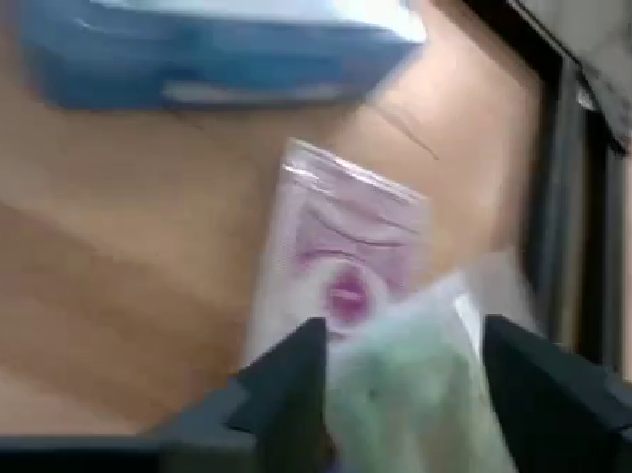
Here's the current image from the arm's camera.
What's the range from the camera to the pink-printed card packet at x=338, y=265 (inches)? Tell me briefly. The pink-printed card packet at x=338, y=265 sits 8.1 inches from the camera.
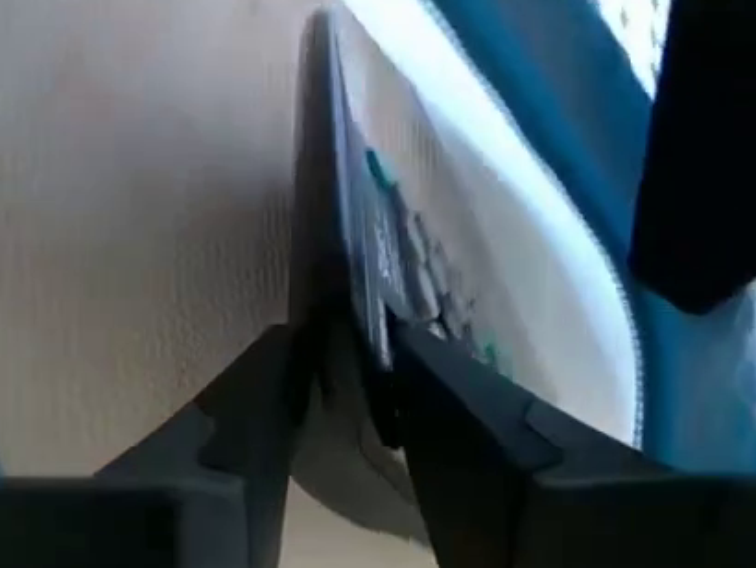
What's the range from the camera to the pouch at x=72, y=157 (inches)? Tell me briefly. The pouch at x=72, y=157 sits 6.0 inches from the camera.
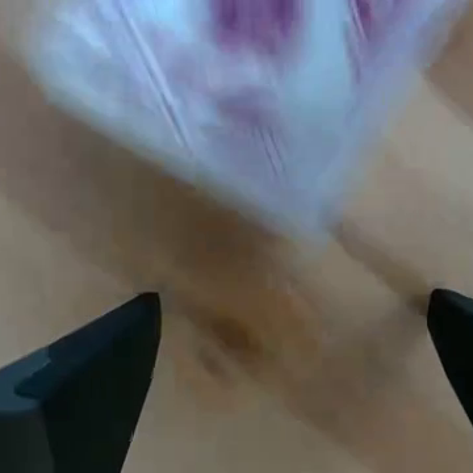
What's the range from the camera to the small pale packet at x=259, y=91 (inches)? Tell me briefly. The small pale packet at x=259, y=91 sits 4.0 inches from the camera.
